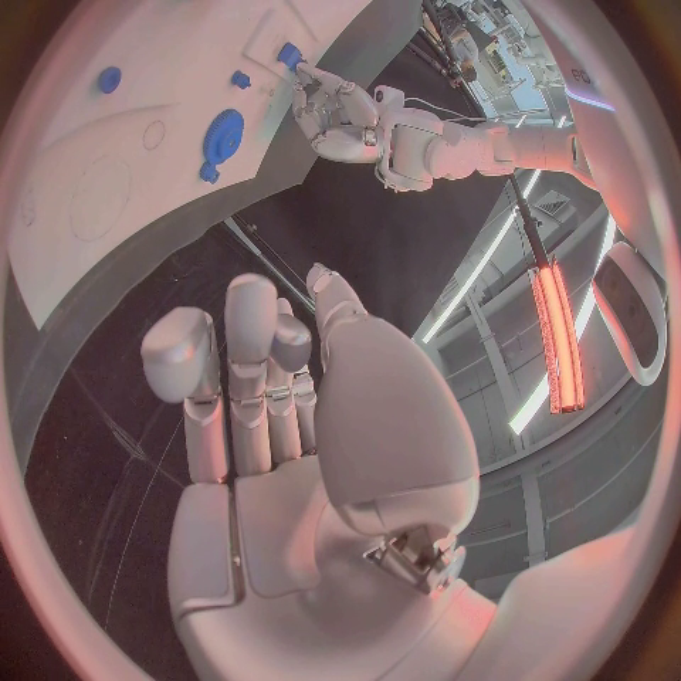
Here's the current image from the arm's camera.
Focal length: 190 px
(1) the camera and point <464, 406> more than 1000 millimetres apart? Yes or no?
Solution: Yes.
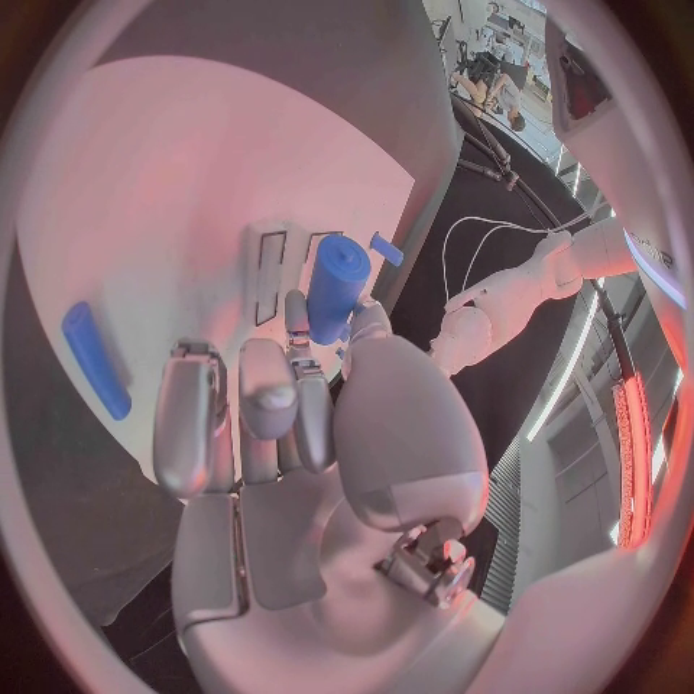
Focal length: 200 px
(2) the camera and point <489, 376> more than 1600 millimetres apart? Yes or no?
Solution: No.
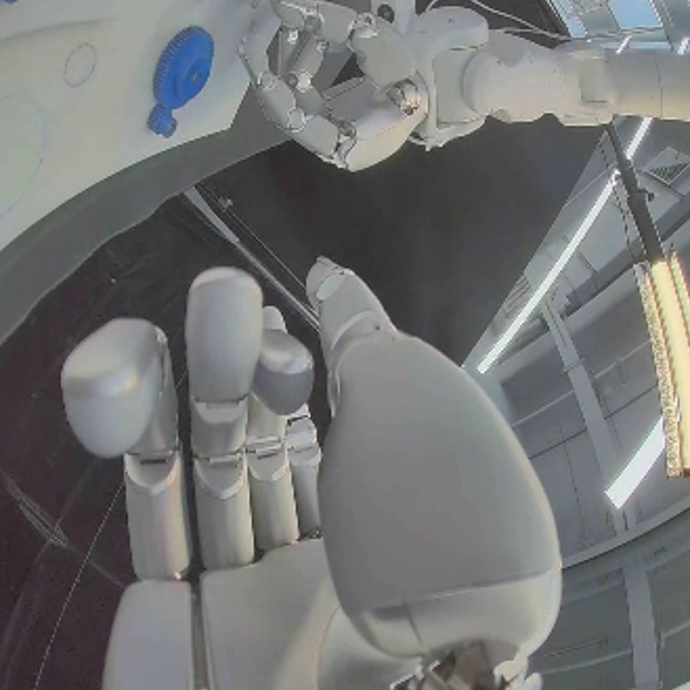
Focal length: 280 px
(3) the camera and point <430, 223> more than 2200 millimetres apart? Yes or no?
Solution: No.
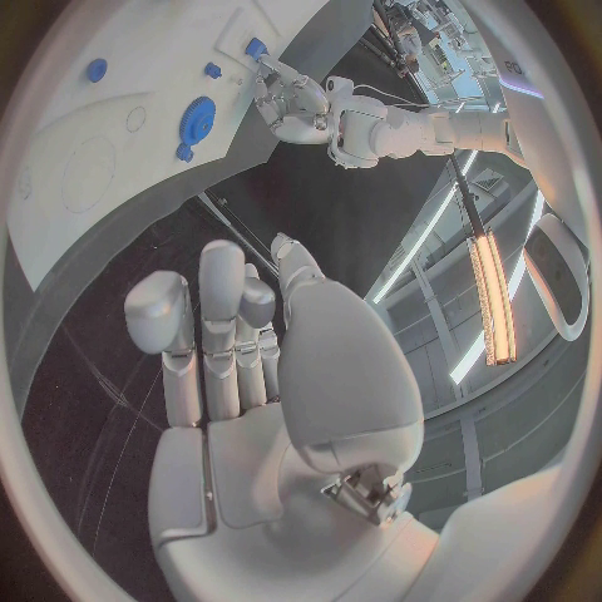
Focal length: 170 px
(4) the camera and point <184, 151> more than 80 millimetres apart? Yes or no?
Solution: Yes.
